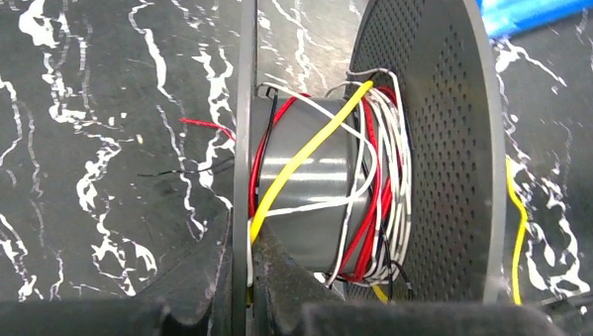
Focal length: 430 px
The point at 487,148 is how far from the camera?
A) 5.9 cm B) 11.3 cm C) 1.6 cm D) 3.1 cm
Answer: B
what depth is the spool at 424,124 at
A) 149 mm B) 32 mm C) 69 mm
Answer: A
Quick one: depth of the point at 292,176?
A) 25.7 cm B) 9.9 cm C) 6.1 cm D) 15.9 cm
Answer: D
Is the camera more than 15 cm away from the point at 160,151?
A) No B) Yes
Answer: B
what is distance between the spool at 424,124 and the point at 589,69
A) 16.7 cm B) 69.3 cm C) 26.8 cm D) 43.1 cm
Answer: C
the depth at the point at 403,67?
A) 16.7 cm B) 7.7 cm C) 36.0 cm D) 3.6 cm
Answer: A
